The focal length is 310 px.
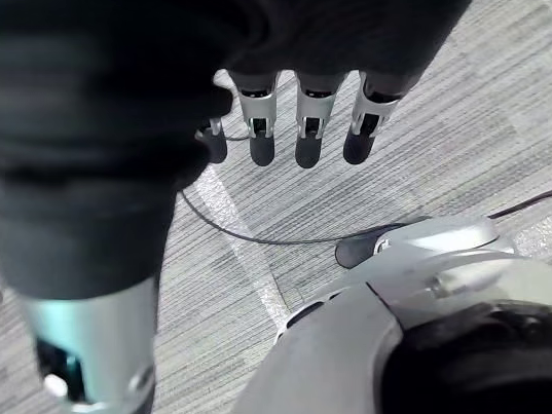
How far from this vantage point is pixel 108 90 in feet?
0.14

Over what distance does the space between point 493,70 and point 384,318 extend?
58.7 centimetres

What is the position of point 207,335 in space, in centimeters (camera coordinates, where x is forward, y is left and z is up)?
(63.9, 14.6, -27.2)

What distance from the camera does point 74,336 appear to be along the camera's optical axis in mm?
58

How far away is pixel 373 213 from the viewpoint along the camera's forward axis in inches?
22.20

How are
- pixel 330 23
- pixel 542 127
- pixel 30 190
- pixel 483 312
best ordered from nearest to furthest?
pixel 30 190, pixel 330 23, pixel 483 312, pixel 542 127

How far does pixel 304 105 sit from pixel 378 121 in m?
0.04

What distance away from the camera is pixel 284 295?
0.60 m

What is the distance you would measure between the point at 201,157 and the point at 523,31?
67.4 centimetres

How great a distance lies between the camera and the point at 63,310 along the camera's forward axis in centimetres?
5.6

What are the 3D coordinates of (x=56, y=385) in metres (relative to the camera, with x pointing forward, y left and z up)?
(0.060, 0.046, -0.037)

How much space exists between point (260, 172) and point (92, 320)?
0.57 metres

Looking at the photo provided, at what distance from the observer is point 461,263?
13.7cm

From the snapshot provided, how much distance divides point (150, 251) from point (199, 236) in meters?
0.60

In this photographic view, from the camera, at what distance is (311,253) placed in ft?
1.94

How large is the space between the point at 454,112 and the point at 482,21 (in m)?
0.15

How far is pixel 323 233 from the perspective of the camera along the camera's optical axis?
0.58 meters

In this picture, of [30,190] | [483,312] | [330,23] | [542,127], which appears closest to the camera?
[30,190]

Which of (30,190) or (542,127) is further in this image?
(542,127)

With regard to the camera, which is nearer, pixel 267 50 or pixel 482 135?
pixel 267 50

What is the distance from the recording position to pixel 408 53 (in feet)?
0.27

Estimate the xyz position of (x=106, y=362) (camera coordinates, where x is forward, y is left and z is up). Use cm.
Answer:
(6.2, 3.5, -3.3)
